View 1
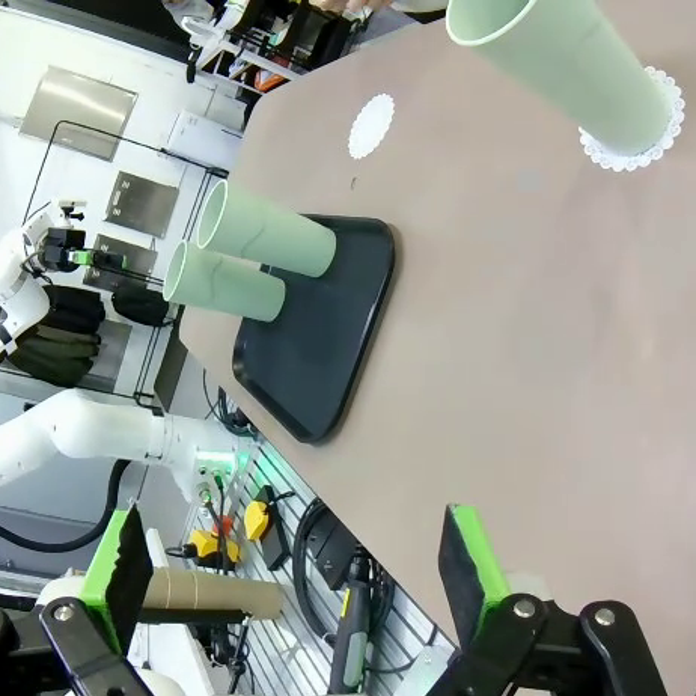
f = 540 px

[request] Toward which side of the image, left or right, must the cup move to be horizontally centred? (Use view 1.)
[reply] Right.
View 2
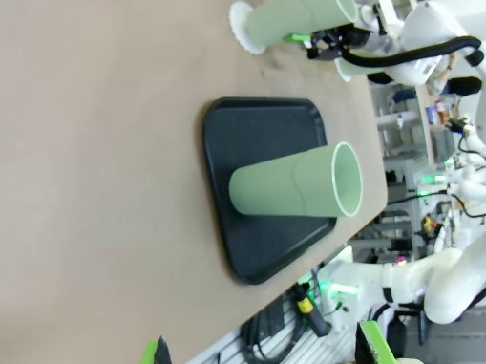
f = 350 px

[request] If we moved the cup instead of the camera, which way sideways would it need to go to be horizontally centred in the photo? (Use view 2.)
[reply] Left.
